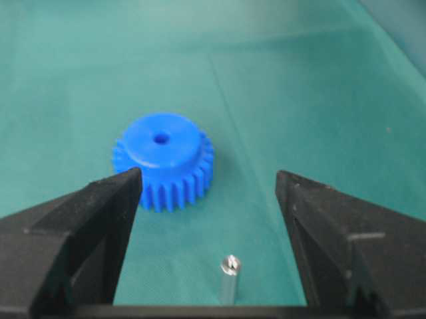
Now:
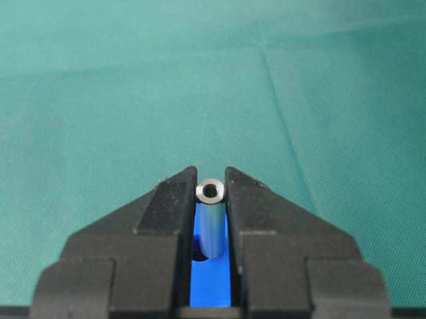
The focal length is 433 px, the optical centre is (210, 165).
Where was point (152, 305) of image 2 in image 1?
on the gripper
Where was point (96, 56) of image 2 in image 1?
[92, 58]
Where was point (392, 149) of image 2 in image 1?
[293, 104]
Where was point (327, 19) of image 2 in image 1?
[253, 34]
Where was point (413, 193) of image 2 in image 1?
[306, 127]
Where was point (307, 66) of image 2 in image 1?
[238, 60]
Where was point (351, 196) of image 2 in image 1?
[265, 130]
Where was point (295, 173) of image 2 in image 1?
[228, 119]
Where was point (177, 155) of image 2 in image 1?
[149, 112]
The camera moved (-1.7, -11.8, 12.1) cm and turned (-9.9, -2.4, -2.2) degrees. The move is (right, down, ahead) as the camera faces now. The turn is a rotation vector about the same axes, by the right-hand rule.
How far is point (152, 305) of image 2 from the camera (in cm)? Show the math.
Same point in image 1: it moves with the camera, so can't triangulate
Estimated depth ≈ 7.9 cm
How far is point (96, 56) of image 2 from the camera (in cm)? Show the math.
Same point in image 1: (92, 58)
Lens distortion: small
Without the rotation = (92, 58) rotated by (9.9, 2.4, 2.2) degrees = (111, -29)
Shift in y = -29 - 56 = -85 px
Pixels from centre = -29 - 165 = -194 px
Depth = (focal length * move down - pixels from centre * move ahead) / shift = (433 * (-11.8) - (-194) * 12.1) / (-85) = (-5109.4 - (-2347.4)) / (-85) = -2762 / (-85) = 32.5 cm
